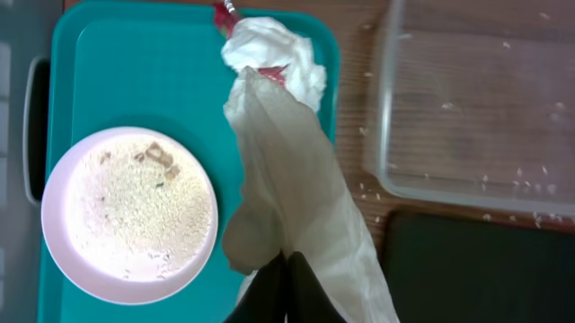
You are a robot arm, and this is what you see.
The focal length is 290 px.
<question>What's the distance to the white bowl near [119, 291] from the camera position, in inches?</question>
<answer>about 12.3 in</answer>
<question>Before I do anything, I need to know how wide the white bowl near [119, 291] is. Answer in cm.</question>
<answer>about 18.2 cm</answer>
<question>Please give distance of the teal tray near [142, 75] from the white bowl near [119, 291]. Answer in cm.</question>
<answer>about 23.6 cm</answer>
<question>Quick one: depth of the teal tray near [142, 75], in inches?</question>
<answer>about 12.5 in</answer>
